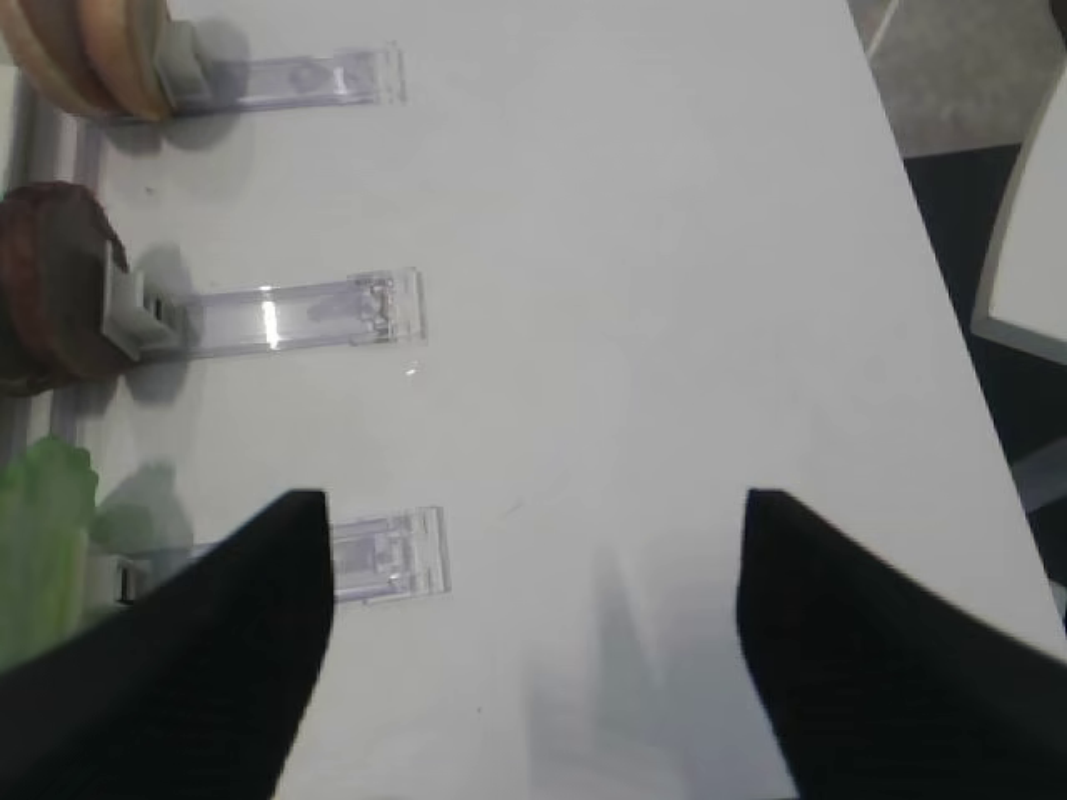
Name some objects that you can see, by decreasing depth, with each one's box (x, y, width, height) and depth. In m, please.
1. tan toy bun: [77, 0, 95, 122], 0.383 m
2. tan toy bun: [0, 0, 120, 117], 0.367 m
3. clear plastic rail: [127, 507, 325, 96], 0.367 m
4. brown toy patty: [0, 183, 133, 197], 0.333 m
5. green toy lettuce: [0, 438, 98, 234], 0.299 m

